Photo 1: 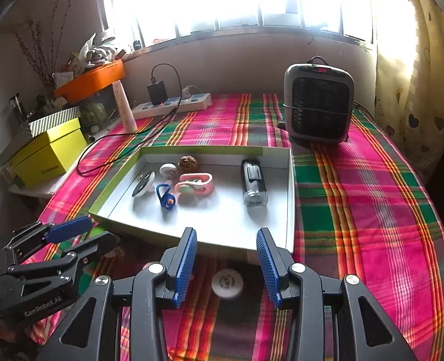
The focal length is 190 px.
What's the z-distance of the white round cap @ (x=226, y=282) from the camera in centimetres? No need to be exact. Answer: 14
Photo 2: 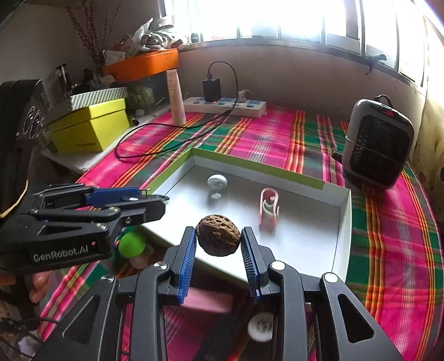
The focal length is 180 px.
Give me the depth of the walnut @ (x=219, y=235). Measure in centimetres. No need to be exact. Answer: 11
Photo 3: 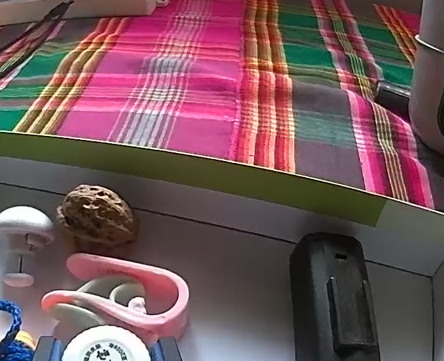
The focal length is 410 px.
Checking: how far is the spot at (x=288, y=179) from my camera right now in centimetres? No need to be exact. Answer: 14
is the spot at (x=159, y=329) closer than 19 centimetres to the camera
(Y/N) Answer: Y
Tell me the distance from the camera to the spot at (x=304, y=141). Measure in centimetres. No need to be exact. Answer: 22
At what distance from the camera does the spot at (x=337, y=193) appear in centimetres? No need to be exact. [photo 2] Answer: 19
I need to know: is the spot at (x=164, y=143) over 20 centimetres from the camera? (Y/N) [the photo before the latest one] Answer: Y
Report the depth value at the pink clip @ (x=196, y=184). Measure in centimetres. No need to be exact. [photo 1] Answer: 23
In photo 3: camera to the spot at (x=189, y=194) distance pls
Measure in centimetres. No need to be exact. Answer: 16
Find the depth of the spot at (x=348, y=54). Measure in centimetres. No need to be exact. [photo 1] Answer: 40
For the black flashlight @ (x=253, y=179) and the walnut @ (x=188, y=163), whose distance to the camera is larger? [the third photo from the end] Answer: walnut
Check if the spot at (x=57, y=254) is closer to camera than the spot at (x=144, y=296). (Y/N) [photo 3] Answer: N
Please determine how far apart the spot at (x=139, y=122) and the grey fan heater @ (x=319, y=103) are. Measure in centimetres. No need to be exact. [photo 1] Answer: 47
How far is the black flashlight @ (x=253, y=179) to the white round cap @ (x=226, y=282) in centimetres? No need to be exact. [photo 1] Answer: 12
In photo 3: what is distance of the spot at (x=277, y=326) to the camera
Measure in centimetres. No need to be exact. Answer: 14
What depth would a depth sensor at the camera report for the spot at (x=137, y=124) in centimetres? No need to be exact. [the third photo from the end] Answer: 49
